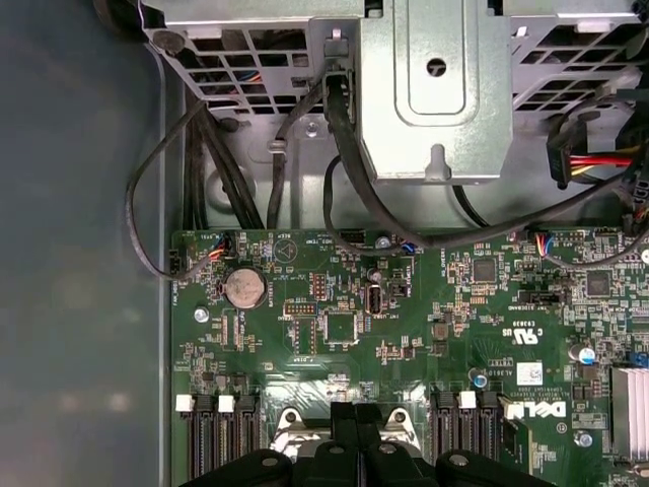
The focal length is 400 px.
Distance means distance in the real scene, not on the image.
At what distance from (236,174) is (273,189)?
2.1 cm

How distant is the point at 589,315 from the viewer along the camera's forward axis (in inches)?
8.02

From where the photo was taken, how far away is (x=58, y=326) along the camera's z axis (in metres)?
0.128

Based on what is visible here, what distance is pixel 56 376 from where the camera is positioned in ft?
0.415

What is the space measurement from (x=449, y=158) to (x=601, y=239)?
0.435ft

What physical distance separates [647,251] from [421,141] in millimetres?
160

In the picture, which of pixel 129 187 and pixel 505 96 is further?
pixel 129 187

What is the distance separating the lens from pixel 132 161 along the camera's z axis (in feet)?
0.579

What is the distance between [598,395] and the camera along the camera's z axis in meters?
0.201

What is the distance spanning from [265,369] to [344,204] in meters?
0.098

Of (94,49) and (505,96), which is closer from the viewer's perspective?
(505,96)

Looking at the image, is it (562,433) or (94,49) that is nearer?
(94,49)

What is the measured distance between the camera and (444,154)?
0.416 feet

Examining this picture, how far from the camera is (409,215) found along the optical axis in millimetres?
221

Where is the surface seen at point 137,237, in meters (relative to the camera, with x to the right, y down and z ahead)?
(-0.080, -0.005, 0.171)

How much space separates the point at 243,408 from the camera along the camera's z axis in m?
0.191

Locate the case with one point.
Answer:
[76,264]

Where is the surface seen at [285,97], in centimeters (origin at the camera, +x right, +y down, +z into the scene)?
(-1.9, -7.4, 19.5)
